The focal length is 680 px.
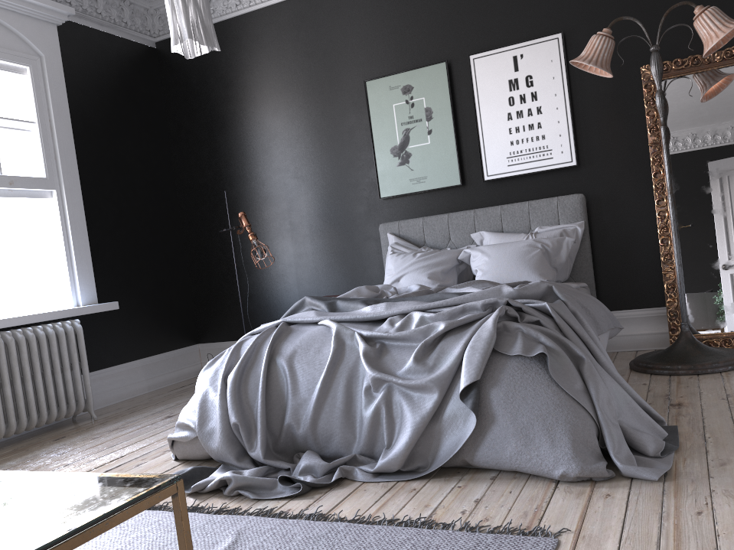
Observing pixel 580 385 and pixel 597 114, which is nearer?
pixel 580 385

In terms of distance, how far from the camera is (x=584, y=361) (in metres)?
3.03

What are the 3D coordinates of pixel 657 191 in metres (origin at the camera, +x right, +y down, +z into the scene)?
(2.20, -0.63, 5.14)

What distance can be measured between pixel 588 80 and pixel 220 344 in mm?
4346

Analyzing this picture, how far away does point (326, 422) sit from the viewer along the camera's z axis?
3320mm

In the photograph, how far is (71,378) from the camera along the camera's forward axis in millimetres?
5278

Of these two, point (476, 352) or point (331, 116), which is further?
point (331, 116)

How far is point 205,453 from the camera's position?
12.0 ft

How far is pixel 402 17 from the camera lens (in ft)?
19.7

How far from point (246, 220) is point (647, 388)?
356 centimetres

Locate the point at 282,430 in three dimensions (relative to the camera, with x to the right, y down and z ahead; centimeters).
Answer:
(-43, 78, 340)

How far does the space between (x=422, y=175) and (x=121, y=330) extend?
123 inches

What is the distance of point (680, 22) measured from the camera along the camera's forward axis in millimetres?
5107

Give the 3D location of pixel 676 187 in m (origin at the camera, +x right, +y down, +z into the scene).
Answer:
(2.33, -0.66, 5.10)

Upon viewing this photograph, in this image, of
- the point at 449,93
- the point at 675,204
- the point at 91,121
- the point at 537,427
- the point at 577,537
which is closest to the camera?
the point at 577,537

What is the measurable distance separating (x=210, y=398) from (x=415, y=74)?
141 inches

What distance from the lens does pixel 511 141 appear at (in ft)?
18.5

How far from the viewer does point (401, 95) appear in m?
6.02

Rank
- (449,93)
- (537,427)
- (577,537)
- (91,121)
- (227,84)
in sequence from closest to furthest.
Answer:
1. (577,537)
2. (537,427)
3. (449,93)
4. (91,121)
5. (227,84)

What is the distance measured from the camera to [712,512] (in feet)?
7.52

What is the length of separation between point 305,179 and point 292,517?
4.27 meters

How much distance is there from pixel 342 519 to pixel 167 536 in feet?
2.33

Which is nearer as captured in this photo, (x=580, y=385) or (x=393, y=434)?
(x=580, y=385)
